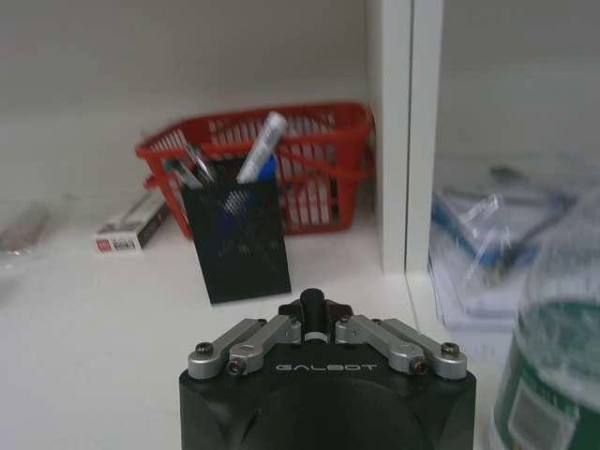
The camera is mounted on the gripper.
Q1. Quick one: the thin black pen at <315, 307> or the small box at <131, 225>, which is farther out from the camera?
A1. the small box

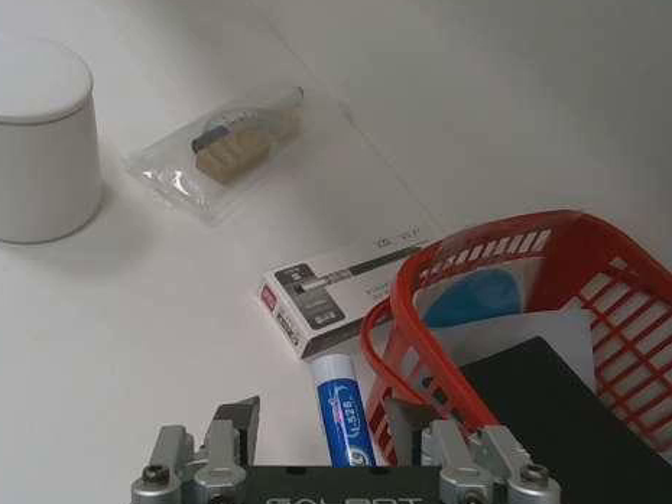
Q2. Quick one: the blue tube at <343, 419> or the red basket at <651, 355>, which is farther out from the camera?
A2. the red basket

